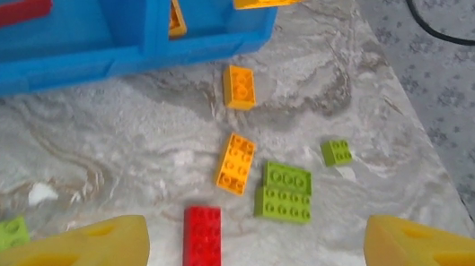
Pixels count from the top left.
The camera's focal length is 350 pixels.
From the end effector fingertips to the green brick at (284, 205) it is 0.310 m.
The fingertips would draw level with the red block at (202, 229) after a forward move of 0.179 m.
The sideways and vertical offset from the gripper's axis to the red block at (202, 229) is 0.050 m left and 0.180 m down.
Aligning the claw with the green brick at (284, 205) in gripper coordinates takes 0.032 m right and 0.200 m down.
